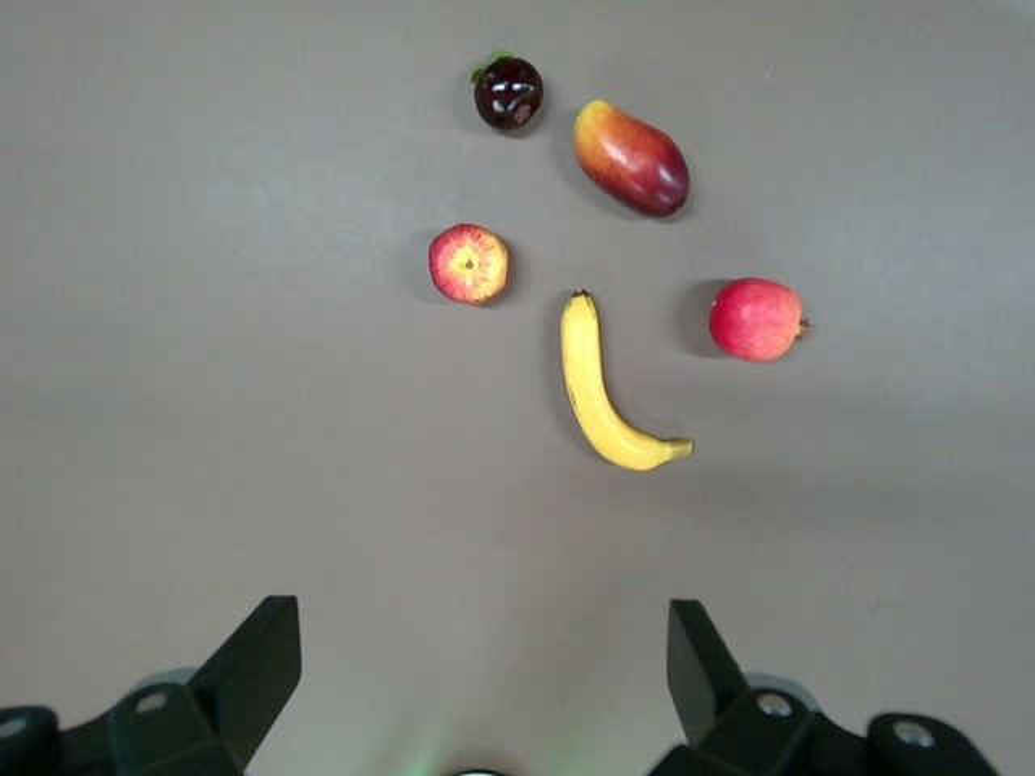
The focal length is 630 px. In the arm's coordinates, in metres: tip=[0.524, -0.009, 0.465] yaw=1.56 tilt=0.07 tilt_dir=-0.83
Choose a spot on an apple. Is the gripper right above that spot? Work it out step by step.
Apple: at (469, 259)
Going straight down, the gripper lands at: (536, 393)
Error right in the image ~ -0.054 m
Error up in the image ~ 0.128 m
Image right, in the arm's axes = (cos(yaw), sin(yaw)) = (cos(1.56), sin(1.56)) = (0.011, 1.000)
Image up, in the arm's axes = (-sin(yaw), cos(yaw)) = (-1.000, 0.011)
Move = error right * image right + error up * image up = -0.054 * (0.011, 1.000) + 0.128 * (-1.000, 0.011) = (-0.129, -0.053) m
Target = tip + move = (0.524, -0.009) + (-0.129, -0.053) = (0.395, -0.062) m
Distance to move = sqrt((-0.129)**2 + (-0.053)**2) = 0.139 m
Lined up (within 0.02 m)? 0.139 >= 0.02, so no
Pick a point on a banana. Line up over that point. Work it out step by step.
Banana: at (631, 448)
Going straight down, the gripper lands at: (536, 393)
Error right in the image ~ 0.091 m
Error up in the image ~ -0.049 m
Image right, in the arm's axes = (cos(yaw), sin(yaw)) = (cos(1.56), sin(1.56)) = (0.011, 1.000)
Image up, in the arm's axes = (-sin(yaw), cos(yaw)) = (-1.000, 0.011)
Move = error right * image right + error up * image up = 0.091 * (0.011, 1.000) + (-0.049) * (-1.000, 0.011) = (0.050, 0.090) m
Target = tip + move = (0.524, -0.009) + (0.050, 0.090) = (0.574, 0.081) m
Distance to move = sqrt(0.050**2 + 0.090**2) = 0.103 m
Already lined up (within 0.02 m)? 0.103 >= 0.02, so no
